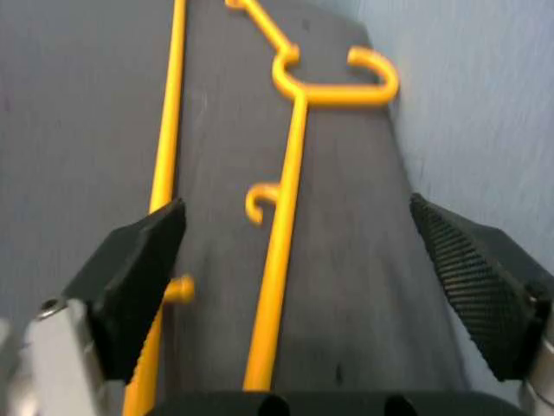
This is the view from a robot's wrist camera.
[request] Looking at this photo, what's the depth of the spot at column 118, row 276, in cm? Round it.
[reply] 8 cm.
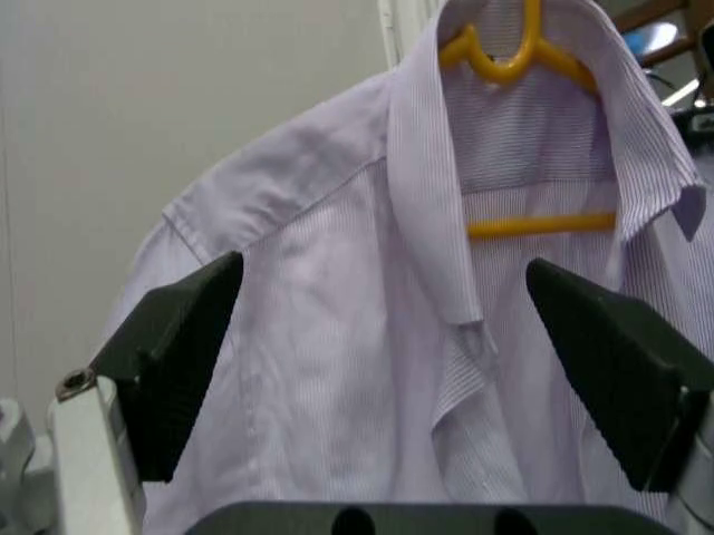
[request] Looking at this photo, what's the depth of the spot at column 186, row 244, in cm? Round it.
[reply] 24 cm.
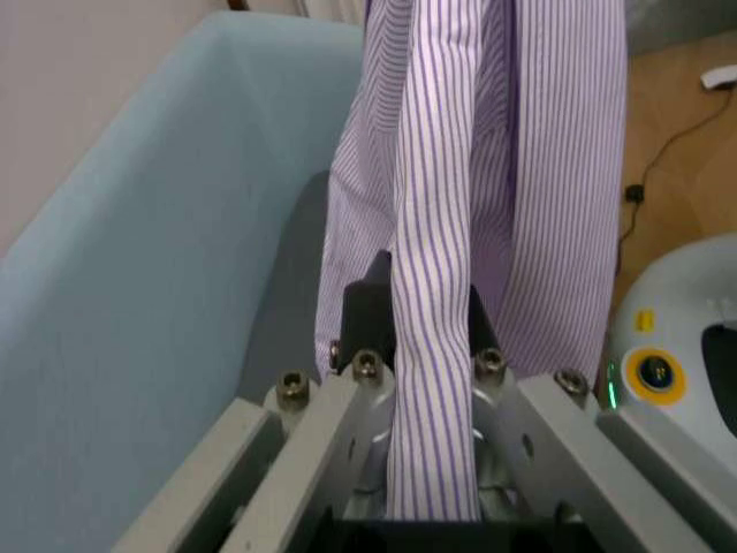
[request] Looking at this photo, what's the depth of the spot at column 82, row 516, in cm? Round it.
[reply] 51 cm.
